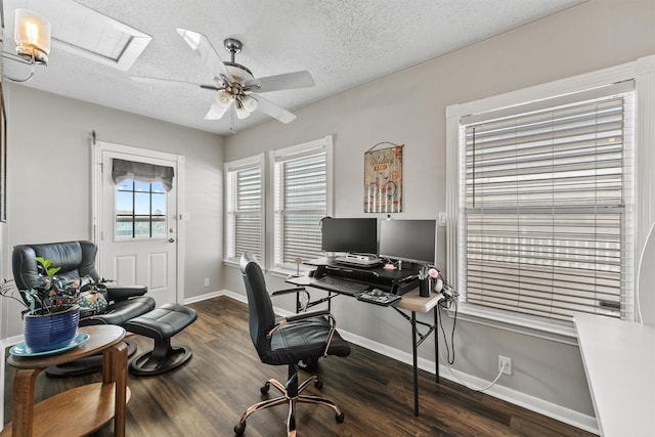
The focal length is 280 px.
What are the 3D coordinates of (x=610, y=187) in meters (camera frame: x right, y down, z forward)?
(1.73, -0.19, 1.69)

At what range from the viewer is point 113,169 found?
3.46m

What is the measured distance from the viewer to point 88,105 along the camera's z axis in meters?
3.30

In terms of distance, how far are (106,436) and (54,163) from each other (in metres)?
2.93

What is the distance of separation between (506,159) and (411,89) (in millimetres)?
1017

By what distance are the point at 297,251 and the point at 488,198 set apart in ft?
7.43

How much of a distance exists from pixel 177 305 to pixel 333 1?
292 centimetres

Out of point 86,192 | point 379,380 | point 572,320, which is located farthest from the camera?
point 86,192

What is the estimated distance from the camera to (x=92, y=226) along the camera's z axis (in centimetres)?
333

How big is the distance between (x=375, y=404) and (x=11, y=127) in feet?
14.1

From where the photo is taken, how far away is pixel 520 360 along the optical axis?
1.96 metres

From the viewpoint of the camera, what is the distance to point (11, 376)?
2283 millimetres

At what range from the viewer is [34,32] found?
1.29 metres

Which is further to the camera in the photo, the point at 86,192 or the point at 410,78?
the point at 86,192

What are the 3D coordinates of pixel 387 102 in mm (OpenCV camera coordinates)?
(574, -1109, 2645)

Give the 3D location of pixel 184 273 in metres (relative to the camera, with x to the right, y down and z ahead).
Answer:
(-2.14, 0.83, 4.12)

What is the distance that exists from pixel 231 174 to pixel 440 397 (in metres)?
4.02

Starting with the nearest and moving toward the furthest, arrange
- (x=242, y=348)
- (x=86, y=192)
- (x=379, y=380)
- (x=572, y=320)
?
(x=572, y=320), (x=379, y=380), (x=242, y=348), (x=86, y=192)

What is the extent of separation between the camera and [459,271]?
224cm

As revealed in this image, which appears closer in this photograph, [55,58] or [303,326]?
[303,326]

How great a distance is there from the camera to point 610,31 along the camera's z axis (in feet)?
5.50

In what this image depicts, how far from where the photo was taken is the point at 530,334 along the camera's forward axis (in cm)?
191

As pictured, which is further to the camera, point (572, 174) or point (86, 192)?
point (86, 192)
